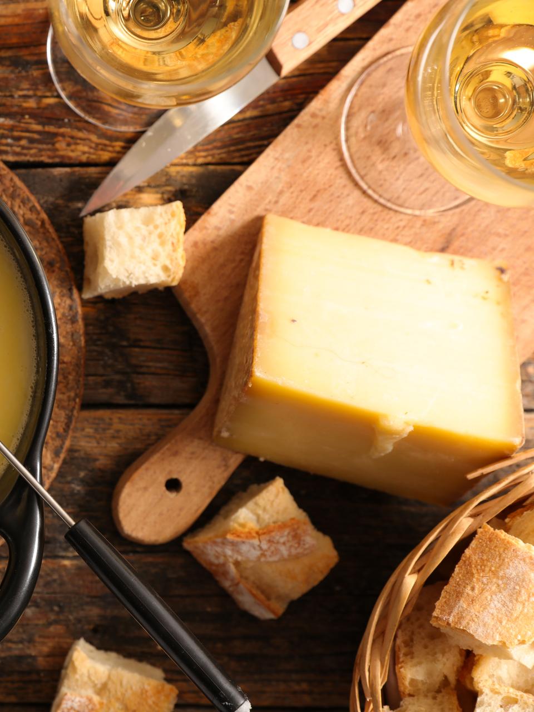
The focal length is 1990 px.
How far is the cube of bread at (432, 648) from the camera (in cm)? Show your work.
Opposite edges: (421, 590), (439, 689)
Real size ≈ 4.5 cm
Size in the image = √((439 − 421)² + (689 − 590)²) = 101 px
Depth = focal length × real size / size in the image = 1990 × 4.5 / 101 = 88.7 cm
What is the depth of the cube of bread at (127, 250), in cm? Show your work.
Opposite edges: (84, 249), (184, 249)
Real size ≈ 4.5 cm
Size in the image = 184 − 84 = 100 px
Depth = focal length × real size / size in the image = 1990 × 4.5 / 100 = 89.5 cm
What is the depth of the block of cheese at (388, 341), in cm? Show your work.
Opposite edges: (227, 360), (524, 428)
Real size ≈ 13.5 cm
Size in the image = √((524 − 227)² + (428 − 360)²) = 305 px
Depth = focal length × real size / size in the image = 1990 × 13.5 / 305 = 88.1 cm
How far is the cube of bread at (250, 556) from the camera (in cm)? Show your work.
Opposite edges: (226, 504), (301, 596)
Real size ≈ 5.4 cm
Size in the image = √((301 − 226)² + (596 − 504)²) = 119 px
Depth = focal length × real size / size in the image = 1990 × 5.4 / 119 = 90.3 cm
